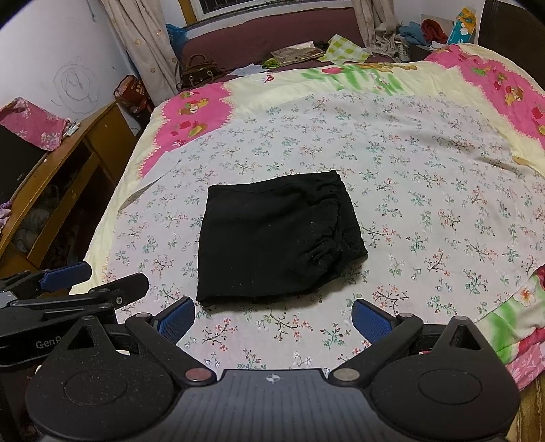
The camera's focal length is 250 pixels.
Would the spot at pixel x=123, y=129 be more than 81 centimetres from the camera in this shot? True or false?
True.
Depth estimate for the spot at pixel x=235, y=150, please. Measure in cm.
63.5
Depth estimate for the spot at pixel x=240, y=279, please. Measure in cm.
36.6
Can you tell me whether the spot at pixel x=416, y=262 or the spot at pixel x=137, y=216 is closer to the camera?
spot at pixel x=416, y=262
